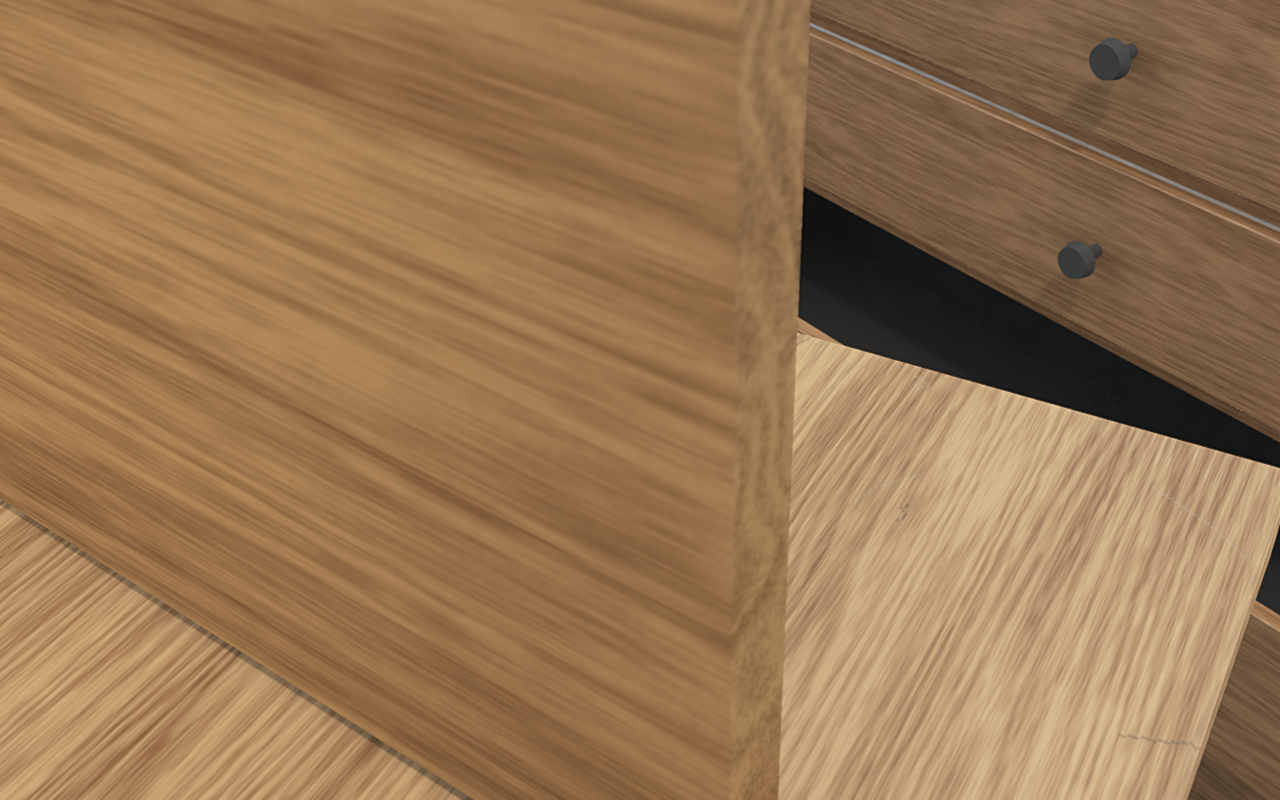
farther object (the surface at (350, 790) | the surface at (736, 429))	The surface at (350, 790).
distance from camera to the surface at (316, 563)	11 inches.
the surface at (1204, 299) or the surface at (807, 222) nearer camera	The surface at (1204, 299).
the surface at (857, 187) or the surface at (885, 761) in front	The surface at (885, 761).
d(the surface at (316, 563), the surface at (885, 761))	4 inches.
